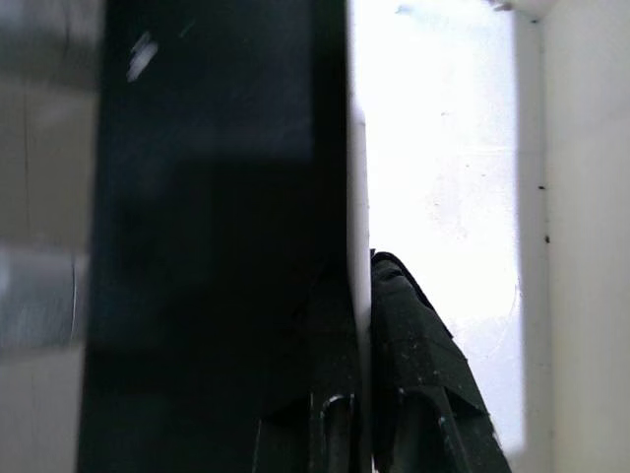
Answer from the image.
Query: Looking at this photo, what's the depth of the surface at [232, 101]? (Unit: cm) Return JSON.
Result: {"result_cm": 17.5}
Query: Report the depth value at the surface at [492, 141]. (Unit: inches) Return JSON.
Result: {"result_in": 6.9}
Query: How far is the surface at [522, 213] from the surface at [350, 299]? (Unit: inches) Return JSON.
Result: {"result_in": 5.5}
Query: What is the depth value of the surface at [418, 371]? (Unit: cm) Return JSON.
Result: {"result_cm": 6.2}
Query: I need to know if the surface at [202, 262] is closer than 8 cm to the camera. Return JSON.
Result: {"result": false}
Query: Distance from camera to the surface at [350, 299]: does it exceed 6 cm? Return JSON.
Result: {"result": true}
